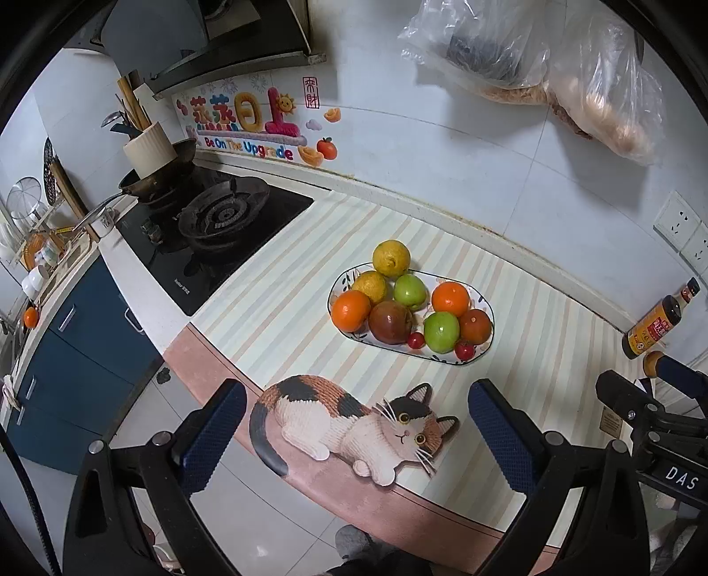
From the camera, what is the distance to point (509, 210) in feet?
1.465

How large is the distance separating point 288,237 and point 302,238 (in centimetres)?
3.2

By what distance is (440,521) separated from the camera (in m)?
0.270

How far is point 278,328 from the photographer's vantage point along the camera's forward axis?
45.1 cm

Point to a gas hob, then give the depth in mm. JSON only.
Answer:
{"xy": [212, 231], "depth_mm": 573}

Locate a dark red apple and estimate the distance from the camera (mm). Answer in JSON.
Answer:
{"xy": [390, 322], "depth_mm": 377}

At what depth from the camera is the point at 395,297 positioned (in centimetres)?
43.1

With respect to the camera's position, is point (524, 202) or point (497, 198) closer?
point (524, 202)

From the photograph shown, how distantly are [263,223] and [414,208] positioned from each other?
354 millimetres

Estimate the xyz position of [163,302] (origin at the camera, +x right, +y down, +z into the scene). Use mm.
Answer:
(-423, 4, 490)

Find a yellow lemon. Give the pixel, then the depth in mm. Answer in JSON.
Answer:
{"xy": [390, 258], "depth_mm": 421}

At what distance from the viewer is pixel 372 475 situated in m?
0.318

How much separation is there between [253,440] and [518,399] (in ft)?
1.372

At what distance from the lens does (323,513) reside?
85.4 cm

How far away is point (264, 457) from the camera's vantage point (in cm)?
33.2

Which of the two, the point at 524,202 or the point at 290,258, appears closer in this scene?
the point at 524,202

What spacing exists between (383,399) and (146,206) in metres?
0.998

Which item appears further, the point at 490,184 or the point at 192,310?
the point at 192,310

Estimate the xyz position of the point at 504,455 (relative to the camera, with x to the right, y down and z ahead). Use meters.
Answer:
(0.053, 0.055, 0.074)

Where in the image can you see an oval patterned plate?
(482,304)

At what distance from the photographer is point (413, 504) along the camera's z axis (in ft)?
0.952
